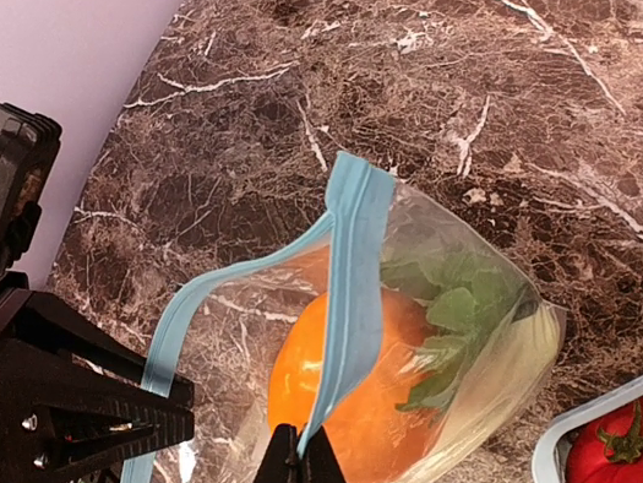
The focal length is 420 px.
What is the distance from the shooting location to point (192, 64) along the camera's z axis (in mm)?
475

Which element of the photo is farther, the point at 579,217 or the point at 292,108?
the point at 292,108

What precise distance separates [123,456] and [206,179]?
302 millimetres

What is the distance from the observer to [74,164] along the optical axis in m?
0.528

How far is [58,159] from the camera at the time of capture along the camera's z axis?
507 mm

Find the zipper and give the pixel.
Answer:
(354, 288)

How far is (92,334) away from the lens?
0.147 metres

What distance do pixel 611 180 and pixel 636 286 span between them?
0.072 m

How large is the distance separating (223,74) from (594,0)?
38.8 centimetres

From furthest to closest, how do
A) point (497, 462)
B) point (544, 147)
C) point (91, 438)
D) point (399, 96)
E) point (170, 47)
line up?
1. point (170, 47)
2. point (399, 96)
3. point (544, 147)
4. point (497, 462)
5. point (91, 438)

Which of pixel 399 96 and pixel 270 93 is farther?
pixel 270 93

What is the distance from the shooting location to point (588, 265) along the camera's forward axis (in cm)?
23.1

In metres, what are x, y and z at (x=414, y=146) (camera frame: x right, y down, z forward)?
(0.072, -0.072, 0.310)

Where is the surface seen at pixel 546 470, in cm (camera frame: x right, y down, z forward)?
(9.8, 9.9, 14.5)

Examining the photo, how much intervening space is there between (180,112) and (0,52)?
27.4 cm

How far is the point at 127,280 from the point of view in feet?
1.364

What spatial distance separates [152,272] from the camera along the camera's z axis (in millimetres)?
401

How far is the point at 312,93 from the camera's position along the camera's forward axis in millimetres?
370
